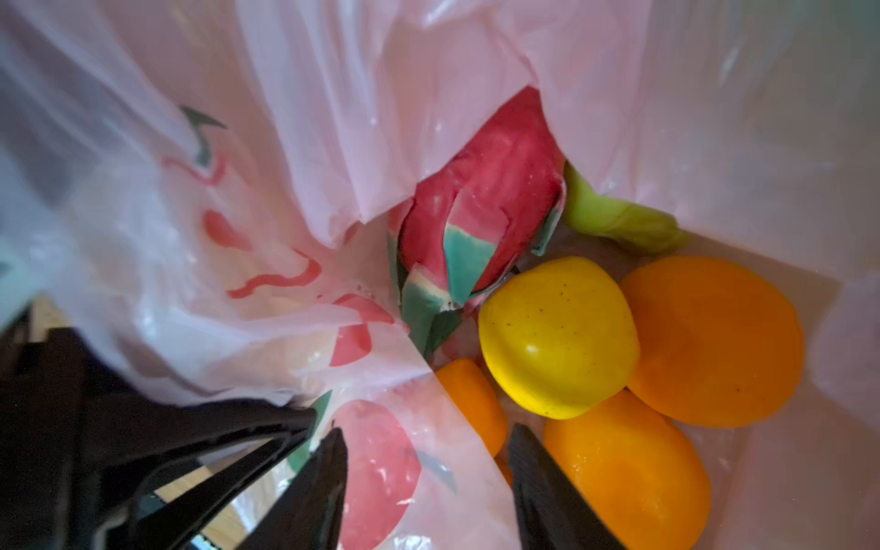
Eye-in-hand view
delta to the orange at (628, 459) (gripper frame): 9 cm to the right / 5 cm down / 3 cm forward
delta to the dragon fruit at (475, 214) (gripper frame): 2 cm to the right / 5 cm up / 7 cm forward
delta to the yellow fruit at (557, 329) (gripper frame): 5 cm to the right / 1 cm up / 5 cm forward
